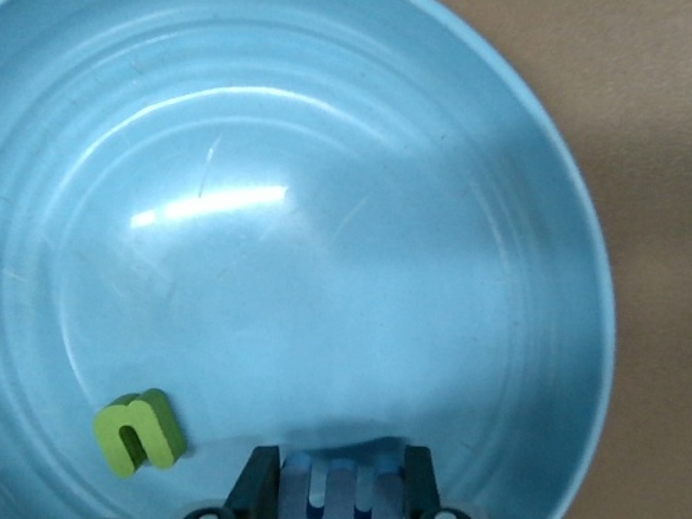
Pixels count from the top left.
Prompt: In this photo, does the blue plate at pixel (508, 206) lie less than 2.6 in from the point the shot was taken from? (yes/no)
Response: No

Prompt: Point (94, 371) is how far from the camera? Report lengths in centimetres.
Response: 17 cm

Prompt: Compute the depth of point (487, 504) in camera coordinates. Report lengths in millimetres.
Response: 148 mm

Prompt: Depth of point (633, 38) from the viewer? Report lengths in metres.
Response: 0.14 m

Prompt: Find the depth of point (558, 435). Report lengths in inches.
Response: 5 in

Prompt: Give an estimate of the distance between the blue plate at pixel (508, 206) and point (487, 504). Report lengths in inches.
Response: 3 in

